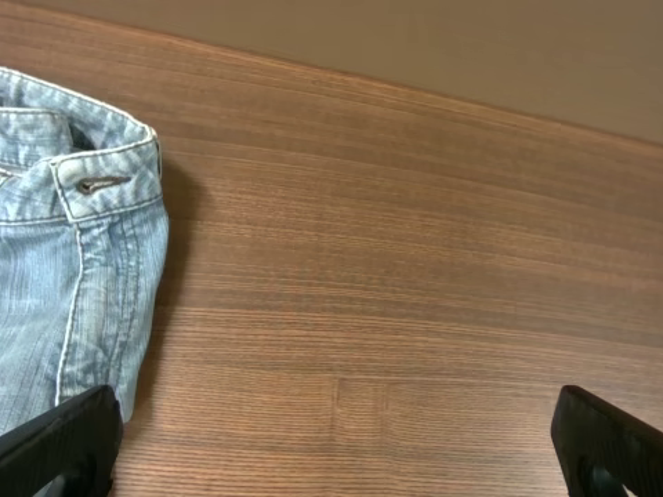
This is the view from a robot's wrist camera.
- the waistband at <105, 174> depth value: 270 mm
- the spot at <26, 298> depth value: 275 mm
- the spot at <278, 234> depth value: 351 mm
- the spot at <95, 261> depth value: 282 mm
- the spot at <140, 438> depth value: 279 mm
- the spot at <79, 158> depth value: 263 mm
